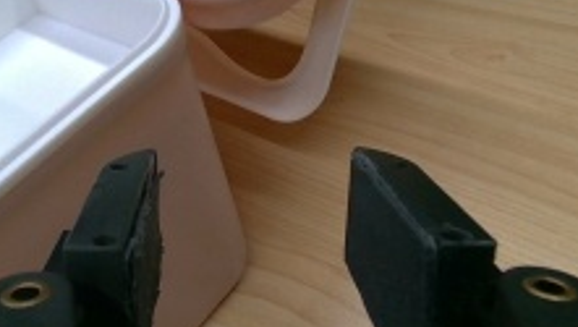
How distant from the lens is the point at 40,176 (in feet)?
0.45

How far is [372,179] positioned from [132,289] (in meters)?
0.04

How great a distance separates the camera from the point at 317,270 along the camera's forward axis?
0.25 meters

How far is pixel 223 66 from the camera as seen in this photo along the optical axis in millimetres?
268

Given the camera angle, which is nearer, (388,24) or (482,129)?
(482,129)

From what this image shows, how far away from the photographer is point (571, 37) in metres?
0.33

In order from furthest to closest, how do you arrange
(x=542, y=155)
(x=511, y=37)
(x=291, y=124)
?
1. (x=511, y=37)
2. (x=291, y=124)
3. (x=542, y=155)

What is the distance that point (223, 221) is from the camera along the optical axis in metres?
0.22

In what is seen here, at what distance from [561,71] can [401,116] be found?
0.275ft

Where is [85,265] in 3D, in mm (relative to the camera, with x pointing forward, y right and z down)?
(69, -26, 13)

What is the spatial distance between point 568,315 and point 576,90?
0.26m

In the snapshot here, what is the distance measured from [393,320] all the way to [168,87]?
105 millimetres

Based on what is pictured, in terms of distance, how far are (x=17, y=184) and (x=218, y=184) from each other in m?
0.09

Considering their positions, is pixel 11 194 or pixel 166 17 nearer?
pixel 11 194

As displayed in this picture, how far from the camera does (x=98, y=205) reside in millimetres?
81

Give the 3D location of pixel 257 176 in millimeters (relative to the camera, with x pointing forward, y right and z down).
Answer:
(291, -17, 7)

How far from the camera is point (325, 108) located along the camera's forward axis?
31.8 cm

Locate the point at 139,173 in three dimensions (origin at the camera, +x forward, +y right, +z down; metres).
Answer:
(0.090, -0.024, 0.002)

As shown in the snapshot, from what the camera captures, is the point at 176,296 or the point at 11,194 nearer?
the point at 11,194

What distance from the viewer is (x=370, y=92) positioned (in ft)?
1.05

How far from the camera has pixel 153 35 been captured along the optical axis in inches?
6.14

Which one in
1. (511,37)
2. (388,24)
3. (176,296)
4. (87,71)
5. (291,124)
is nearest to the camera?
(87,71)

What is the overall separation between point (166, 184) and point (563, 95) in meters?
0.21
